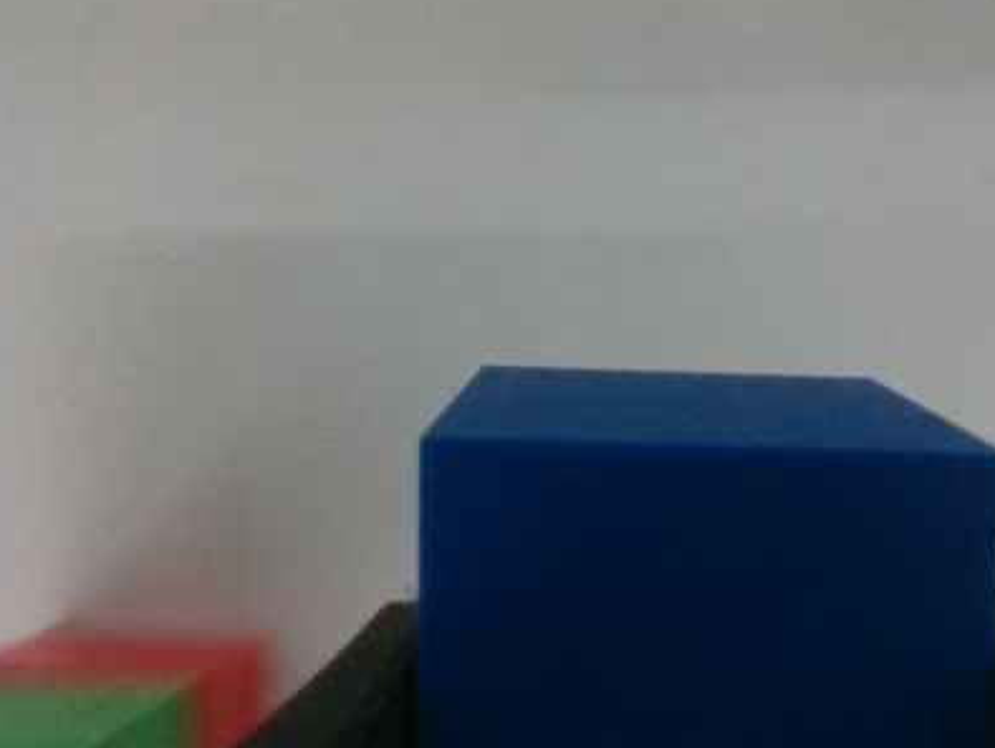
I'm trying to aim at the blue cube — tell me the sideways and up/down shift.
Right: 3 mm, up: 25 mm.
